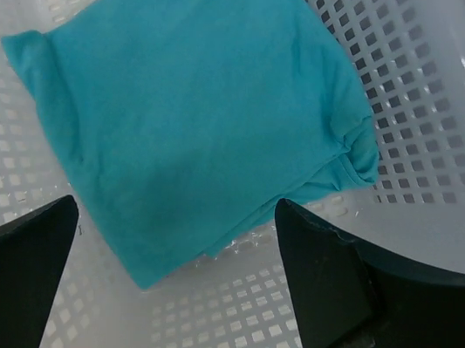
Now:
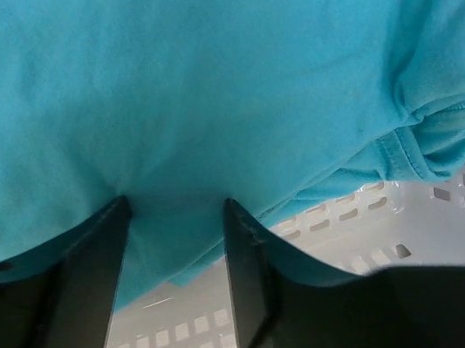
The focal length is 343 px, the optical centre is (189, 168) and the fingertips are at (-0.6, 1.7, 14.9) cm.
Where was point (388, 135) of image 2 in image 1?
[335, 160]
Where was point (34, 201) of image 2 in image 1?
[131, 188]
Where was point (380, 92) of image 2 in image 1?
[323, 133]
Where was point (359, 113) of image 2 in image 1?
[312, 144]
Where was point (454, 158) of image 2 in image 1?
[370, 168]
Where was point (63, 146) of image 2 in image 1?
[150, 158]
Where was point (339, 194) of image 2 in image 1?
[312, 200]
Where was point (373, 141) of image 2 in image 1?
[326, 164]
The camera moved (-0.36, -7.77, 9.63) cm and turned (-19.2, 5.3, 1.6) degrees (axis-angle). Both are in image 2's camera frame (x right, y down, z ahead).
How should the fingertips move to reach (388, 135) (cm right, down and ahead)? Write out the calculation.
In image 1: (335, 160)
Lens distortion: small
With the camera's turn undone = (335, 160) rotated by (19.2, -5.3, -1.6) degrees = (305, 38)
Shift in y = 38 - 135 = -97 px
Pixels from centre = 38 - 168 = -130 px
Depth = (focal length * move down - pixels from centre * move ahead) / shift = (343 * (-7.77) - (-130) * 9.63) / (-97) = (-2665.11 - (-1251.9)) / (-97) = -1413.21 / (-97) = 14.6 cm
Right of the camera = (x - centre x) * depth / focal length = (388 - 189) * 14.6 / 343 = 8.5 cm
Down from the camera = (y - centre y) * depth / focal length = (135 - 168) * 14.6 / 343 = -1.4 cm
From the fingertips = (right, down, depth) - fingertips = (8.5, -1.4, 14.6) - (-0.6, 1.7, 14.9) = (9.1, -3.1, -0.3) cm
Between the fingers? no
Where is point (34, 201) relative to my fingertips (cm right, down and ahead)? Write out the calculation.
In image 1: (131, 188)
Lens distortion: small
With the camera's turn undone = (131, 188) rotated by (19.2, -5.3, -1.6) degrees = (94, 72)
Shift in y = 72 - 201 = -129 px
Pixels from centre = 72 - 168 = -96 px
Depth = (focal length * move down - pixels from centre * move ahead) / shift = (343 * (-7.77) - (-96) * 9.63) / (-129) = (-2665.11 - (-924.48)) / (-129) = -1740.63 / (-129) = 13.5 cm
Right of the camera = (x - centre x) * depth / focal length = (34 - 189) * 13.5 / 343 = -6.1 cm
Down from the camera = (y - centre y) * depth / focal length = (201 - 168) * 13.5 / 343 = 1.3 cm
From the fingertips = (right, down, depth) - fingertips = (-6.1, 1.3, 13.5) - (-0.6, 1.7, 14.9) = (-5.5, -0.4, -1.4) cm
Between the fingers? no
